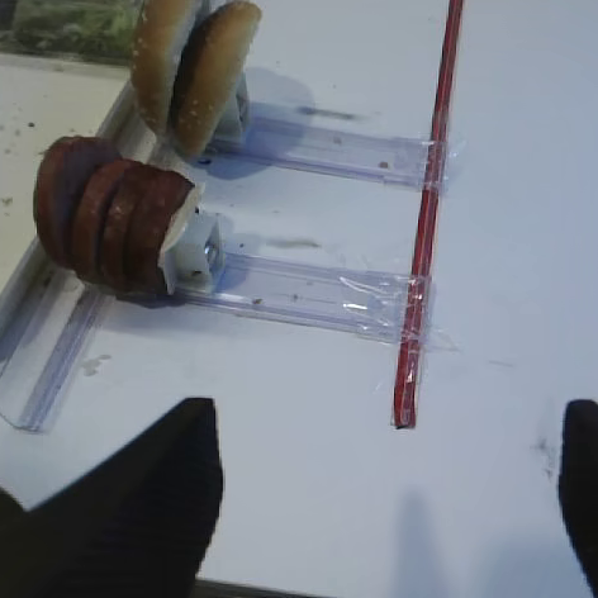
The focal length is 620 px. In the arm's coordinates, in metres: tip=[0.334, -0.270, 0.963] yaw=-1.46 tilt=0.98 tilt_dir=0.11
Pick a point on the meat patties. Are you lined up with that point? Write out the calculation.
Meat patties: pixel (98, 232)
Spot straight below the gripper: (384, 582)
Error right in the image ≈ -0.130 m
Error up in the image ≈ 0.133 m
Image right, in the arm's axes = (cos(yaw), sin(yaw)) = (cos(-1.46), sin(-1.46)) = (0.111, -0.994)
Image up, in the arm's axes = (-sin(yaw), cos(yaw)) = (0.994, 0.111)
Move = error right × image right + error up × image up = -0.130 × (0.111, -0.994) + 0.133 × (0.994, 0.111) = (0.118, 0.144) m
Goal = tip + move = (0.334, -0.270) + (0.118, 0.144) = (0.452, -0.126) m
Distance to move = √(0.118² + 0.144²) = 0.186 m
Lined up (within 0.02 m)? 0.186 ≥ 0.02, so no
